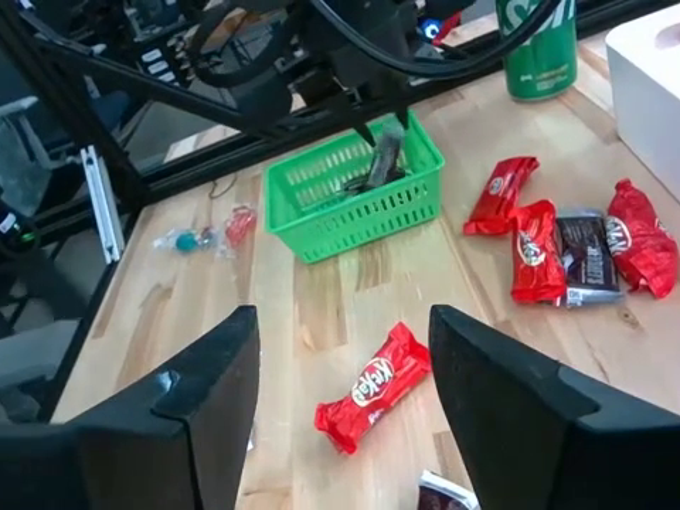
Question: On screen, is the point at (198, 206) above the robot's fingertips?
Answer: yes

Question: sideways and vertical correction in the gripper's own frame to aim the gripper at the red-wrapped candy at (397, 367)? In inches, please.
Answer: right: 1.7 in, down: 4.4 in

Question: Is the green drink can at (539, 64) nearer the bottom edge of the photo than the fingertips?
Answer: no

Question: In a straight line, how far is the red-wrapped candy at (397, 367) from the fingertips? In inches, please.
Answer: 7.4 in

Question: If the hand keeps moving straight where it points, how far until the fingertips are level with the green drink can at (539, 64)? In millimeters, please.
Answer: 367 mm

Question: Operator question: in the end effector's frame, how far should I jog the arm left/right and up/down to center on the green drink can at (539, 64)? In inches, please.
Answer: right: 8.0 in, up: 2.7 in

